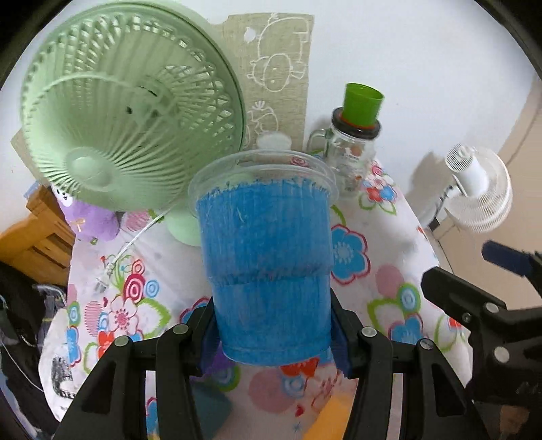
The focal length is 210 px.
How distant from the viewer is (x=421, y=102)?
32.4cm

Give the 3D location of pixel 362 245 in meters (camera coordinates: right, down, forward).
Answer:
(0.137, 0.016, 0.299)

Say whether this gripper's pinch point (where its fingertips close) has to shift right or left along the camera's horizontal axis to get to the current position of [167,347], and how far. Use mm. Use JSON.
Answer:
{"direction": "left", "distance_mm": 38}

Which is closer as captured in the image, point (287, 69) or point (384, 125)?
point (287, 69)

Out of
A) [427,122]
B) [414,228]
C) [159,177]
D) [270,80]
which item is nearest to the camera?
[159,177]

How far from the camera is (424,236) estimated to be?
1.003 feet

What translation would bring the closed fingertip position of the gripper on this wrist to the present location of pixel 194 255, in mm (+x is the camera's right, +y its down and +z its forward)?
(-117, -6, 166)

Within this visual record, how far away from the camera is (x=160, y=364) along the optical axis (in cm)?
5.2

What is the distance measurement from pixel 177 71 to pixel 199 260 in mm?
258

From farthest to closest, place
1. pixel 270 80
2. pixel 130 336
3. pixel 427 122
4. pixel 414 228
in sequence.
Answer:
pixel 427 122 > pixel 414 228 > pixel 270 80 > pixel 130 336

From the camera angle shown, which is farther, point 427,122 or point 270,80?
point 427,122

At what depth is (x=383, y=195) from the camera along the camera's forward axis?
34.7cm

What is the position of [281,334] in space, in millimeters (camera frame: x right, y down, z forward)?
(3, 36, 68)

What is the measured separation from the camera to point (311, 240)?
77 mm

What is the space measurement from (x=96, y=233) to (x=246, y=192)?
37.8cm

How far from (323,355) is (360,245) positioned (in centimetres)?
17.0

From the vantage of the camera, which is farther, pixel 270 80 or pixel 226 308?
pixel 270 80

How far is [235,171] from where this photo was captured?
0.242ft

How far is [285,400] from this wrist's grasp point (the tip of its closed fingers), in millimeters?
184

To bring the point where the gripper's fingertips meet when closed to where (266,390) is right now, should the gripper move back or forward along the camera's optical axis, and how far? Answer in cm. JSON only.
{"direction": "forward", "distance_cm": 7.5}

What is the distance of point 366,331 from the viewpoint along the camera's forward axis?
0.235ft

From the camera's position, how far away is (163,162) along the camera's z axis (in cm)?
11.0

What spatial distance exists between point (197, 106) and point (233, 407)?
0.999 ft

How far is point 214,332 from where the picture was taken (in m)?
0.082

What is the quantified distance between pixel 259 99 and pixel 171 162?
0.258 metres

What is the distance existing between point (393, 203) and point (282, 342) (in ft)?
1.195

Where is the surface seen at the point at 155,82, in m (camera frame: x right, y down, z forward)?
(-0.057, -0.074, 0.068)
